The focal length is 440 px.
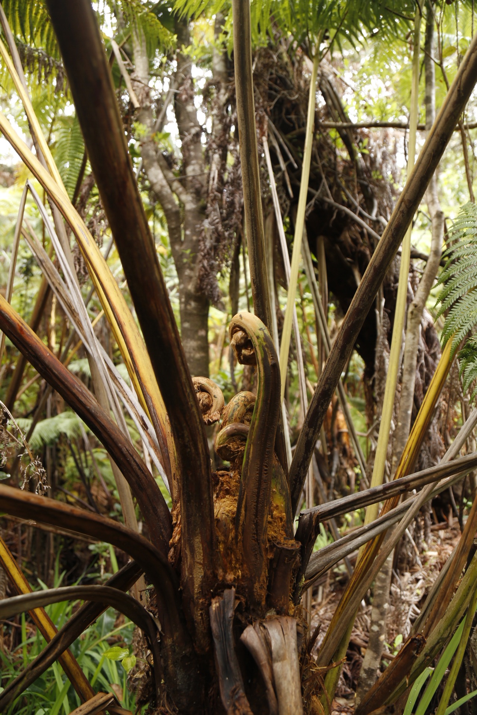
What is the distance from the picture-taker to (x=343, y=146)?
2359mm

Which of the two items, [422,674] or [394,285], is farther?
[394,285]

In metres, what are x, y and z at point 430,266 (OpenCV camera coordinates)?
(0.51, -0.24, 1.18)

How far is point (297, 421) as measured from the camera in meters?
3.18

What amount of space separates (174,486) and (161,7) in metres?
2.26

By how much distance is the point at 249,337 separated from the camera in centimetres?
62

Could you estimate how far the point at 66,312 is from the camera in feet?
3.30

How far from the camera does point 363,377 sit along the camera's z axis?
7.31ft

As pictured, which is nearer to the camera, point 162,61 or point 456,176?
point 162,61

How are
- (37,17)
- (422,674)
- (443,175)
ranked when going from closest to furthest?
(422,674) < (37,17) < (443,175)

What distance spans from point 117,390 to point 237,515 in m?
0.43

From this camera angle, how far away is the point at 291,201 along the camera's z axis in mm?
2127

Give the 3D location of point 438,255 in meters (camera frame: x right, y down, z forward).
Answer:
(0.53, -0.27, 1.17)

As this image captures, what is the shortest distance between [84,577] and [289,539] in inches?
89.9

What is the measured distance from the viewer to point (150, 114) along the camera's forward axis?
6.69ft

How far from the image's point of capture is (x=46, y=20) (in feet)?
4.60

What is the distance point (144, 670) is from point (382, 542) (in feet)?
1.54

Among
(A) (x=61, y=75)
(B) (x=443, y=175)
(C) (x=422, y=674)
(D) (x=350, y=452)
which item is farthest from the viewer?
(B) (x=443, y=175)

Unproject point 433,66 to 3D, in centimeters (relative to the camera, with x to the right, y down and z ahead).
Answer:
(64, -95, 144)

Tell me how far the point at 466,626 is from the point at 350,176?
2.00 m

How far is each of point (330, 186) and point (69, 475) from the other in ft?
8.03

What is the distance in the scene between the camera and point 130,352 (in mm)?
827

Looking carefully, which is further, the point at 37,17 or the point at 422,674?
the point at 37,17
